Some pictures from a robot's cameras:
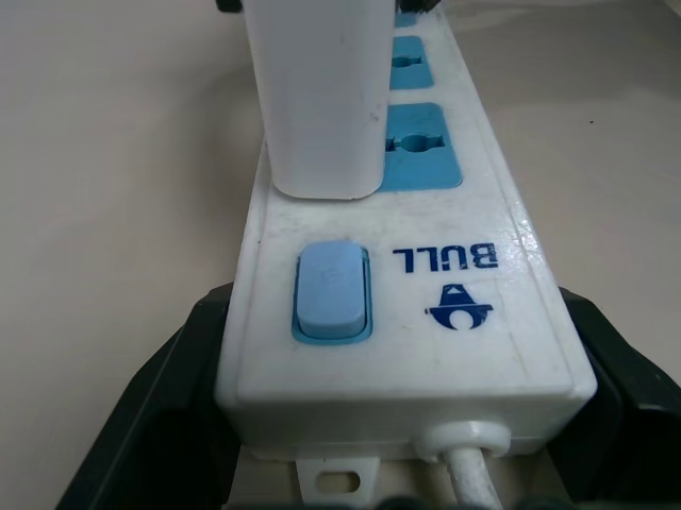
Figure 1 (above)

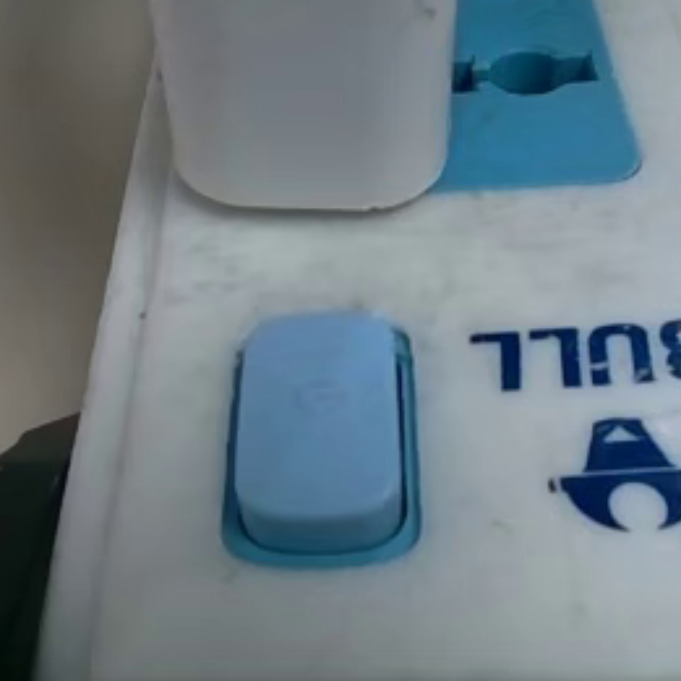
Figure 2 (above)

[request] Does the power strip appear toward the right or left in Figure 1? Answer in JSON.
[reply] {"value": "right"}
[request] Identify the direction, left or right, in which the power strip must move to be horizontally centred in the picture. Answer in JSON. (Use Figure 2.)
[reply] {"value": "left"}
